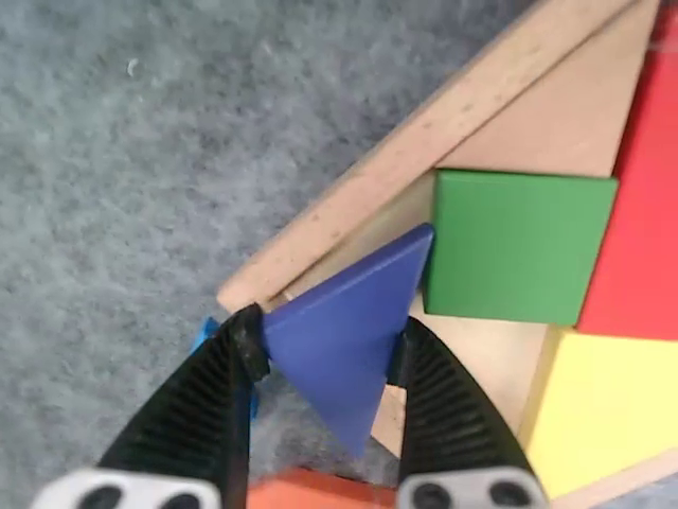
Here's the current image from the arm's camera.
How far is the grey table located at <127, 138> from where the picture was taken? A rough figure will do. 113 millimeters
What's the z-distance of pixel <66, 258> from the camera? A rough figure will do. 129 millimeters
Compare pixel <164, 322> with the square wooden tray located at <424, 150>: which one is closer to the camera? the square wooden tray located at <424, 150>
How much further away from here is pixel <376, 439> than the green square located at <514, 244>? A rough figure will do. 42 millimeters
